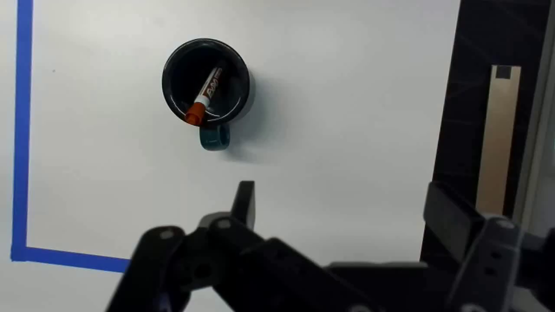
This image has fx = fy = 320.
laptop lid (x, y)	Not in view
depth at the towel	Towel not found
marker (x, y)	[210, 87]
range to pixel [459, 125]	125.3 cm
lens-to-pixel [18, 58] distance	47.0 cm
